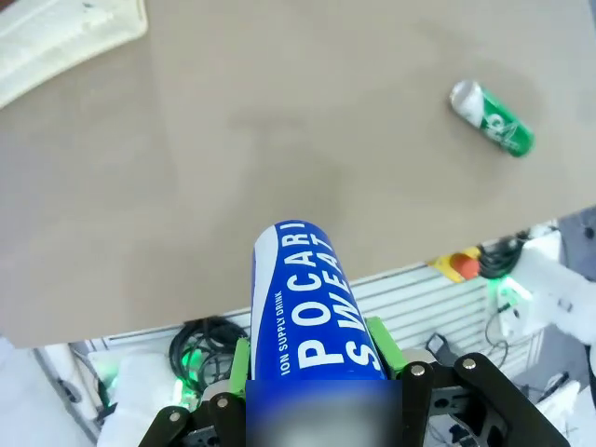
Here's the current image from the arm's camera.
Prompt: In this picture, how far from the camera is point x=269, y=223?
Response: Around 0.412 m.

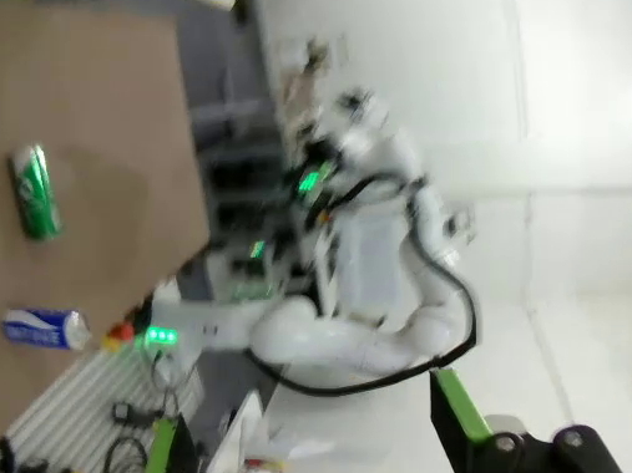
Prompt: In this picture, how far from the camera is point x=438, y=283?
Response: Around 0.890 m.

